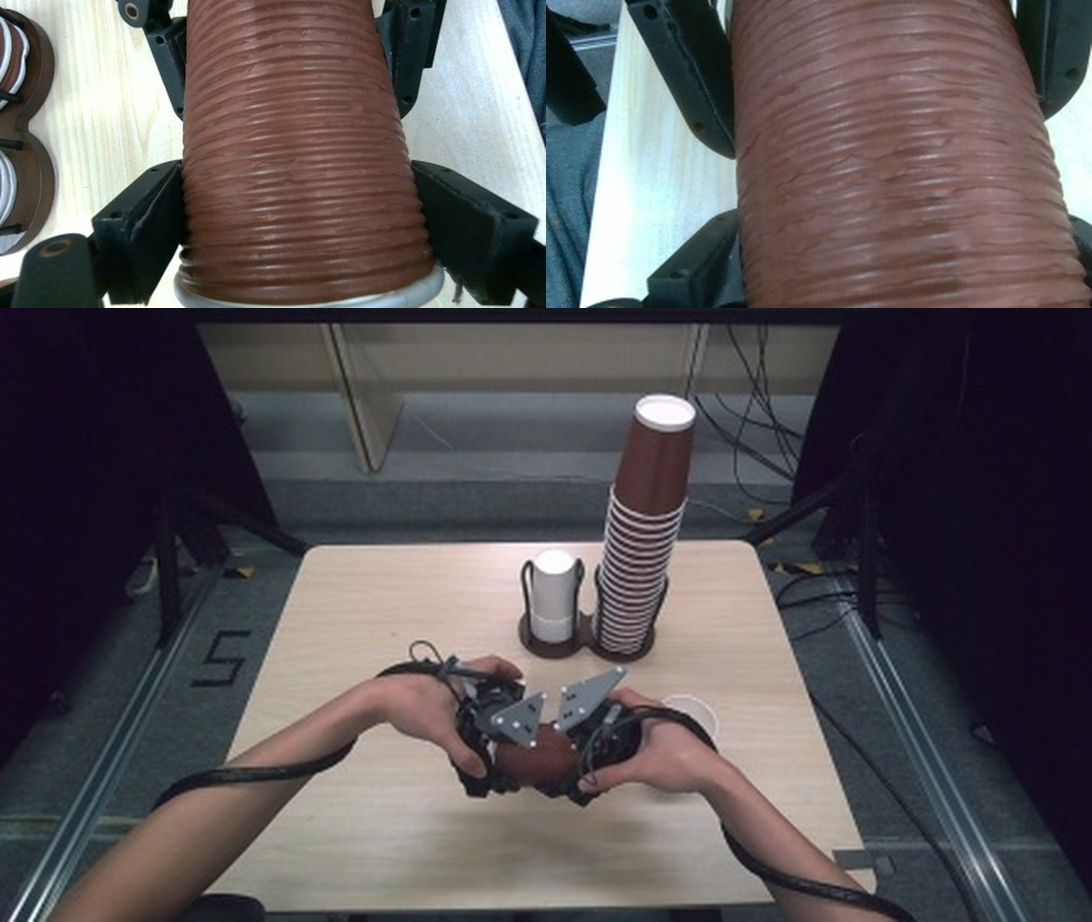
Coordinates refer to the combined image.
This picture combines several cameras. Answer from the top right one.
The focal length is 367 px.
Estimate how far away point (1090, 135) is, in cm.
20.0
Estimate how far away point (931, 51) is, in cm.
6.3
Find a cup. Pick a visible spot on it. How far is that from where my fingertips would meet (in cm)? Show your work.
Where the fingertips would meet: at (886, 223), depth ≈ 11.2 cm
Cup: at (897, 118), depth ≈ 6.0 cm
Forward = object depth − fingertip depth = 6.0 − 11.2 = -5.2 cm
Right of the fingertips ≈ -0.2 cm
Down from the fingertips ≈ -2.0 cm
Total distance = √(forward² + right² + down²) = √((-5.2)² + (-0.2)² + (-2.0)²) = 5.6 cm
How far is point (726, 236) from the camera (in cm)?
8.0
